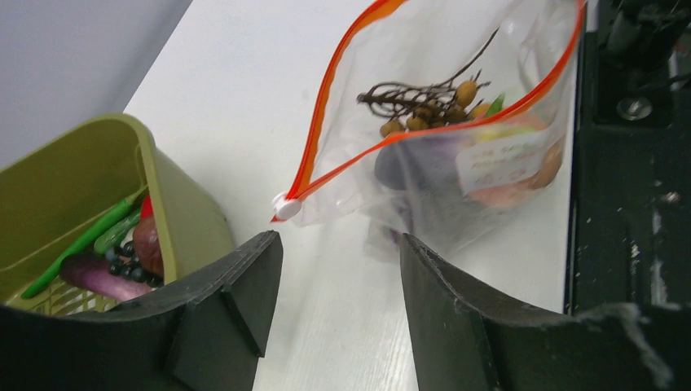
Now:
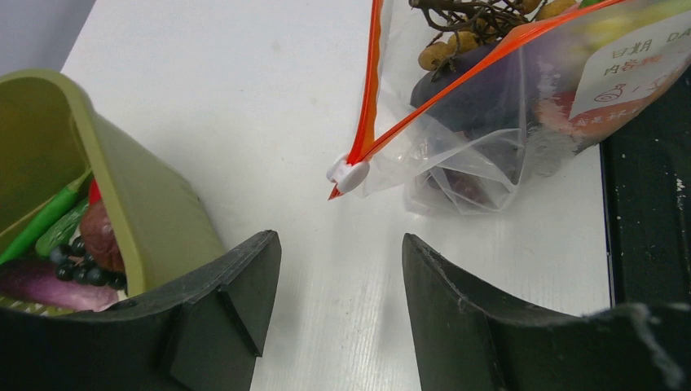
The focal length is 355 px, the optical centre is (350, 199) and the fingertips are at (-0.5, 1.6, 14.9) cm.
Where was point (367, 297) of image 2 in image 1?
[352, 319]
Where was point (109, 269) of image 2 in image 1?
[149, 270]
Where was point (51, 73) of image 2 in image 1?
[127, 117]
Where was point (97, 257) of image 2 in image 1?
[142, 259]
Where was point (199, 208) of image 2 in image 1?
[224, 228]
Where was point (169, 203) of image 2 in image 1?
[201, 222]
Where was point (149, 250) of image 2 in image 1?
[182, 258]
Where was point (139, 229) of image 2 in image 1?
[178, 243]
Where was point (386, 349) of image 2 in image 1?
[364, 365]
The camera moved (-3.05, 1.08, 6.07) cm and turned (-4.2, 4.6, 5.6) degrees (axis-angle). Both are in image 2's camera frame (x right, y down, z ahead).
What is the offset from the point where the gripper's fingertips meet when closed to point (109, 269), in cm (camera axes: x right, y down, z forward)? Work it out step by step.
Match in image 1: (149, 270)
Lens distortion: small, but there's too little parallax to triangulate reliably
Depth ≈ 26.1 cm
Right of the camera ≈ -17.9 cm
Down from the camera ≈ 5.2 cm
From the fingertips = (right, down, depth) - fingertips = (-17.9, 5.2, 26.1) - (-0.5, 1.6, 14.9) = (-17.4, 3.6, 11.2) cm
Between the fingers? no
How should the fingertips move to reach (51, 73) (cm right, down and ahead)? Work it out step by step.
Match in image 1: (127, 117)
Lens distortion: small
With the camera's turn undone = (127, 117) rotated by (4.2, -4.6, -5.6) degrees = (71, 109)
Shift in y = 109 - 73 = 36 px
Pixels from centre = 109 - 199 = -90 px
Depth = (focal length · move down - pixels from centre · move ahead) / shift = (355 · 1.08 - (-90) · 6.07) / 36 = (383.4 - (-546.3)) / 36 = 929.7 / 36 = 25.8 cm
Right of the camera ≈ -22.0 cm
Down from the camera ≈ -9.3 cm
From the fingertips = (right, down, depth) - fingertips = (-22.0, -9.3, 25.8) - (-0.5, 1.6, 14.9) = (-21.5, -10.9, 10.9) cm
Between the fingers? no
